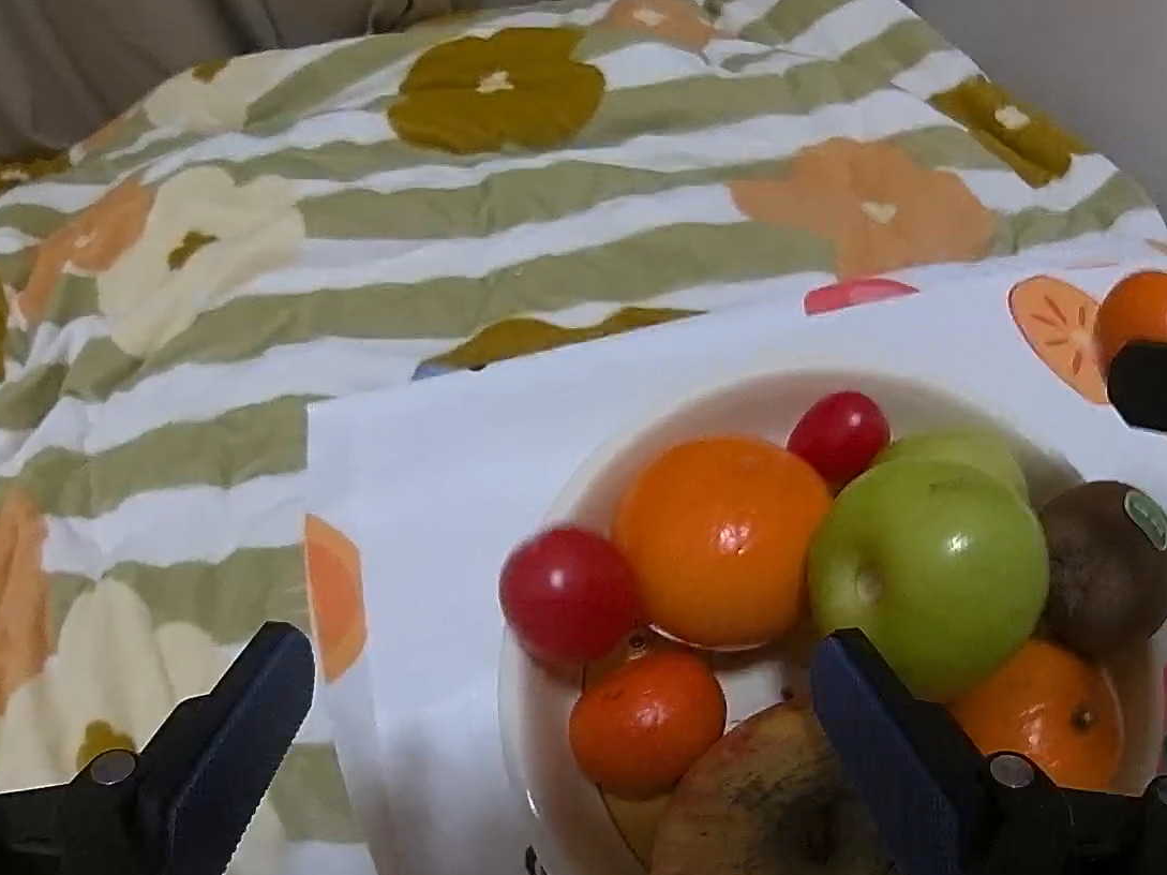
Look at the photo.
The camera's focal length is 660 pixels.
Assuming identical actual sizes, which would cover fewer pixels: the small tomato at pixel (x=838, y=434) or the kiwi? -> the small tomato
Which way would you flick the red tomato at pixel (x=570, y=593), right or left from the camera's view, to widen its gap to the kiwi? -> left
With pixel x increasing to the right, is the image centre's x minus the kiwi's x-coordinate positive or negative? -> negative
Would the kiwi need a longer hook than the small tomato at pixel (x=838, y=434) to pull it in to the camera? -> no
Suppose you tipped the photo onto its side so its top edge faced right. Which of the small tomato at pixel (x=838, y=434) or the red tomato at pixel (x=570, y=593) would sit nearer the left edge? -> the red tomato
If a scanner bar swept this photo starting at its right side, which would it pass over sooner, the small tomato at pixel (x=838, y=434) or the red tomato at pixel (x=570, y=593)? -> the small tomato
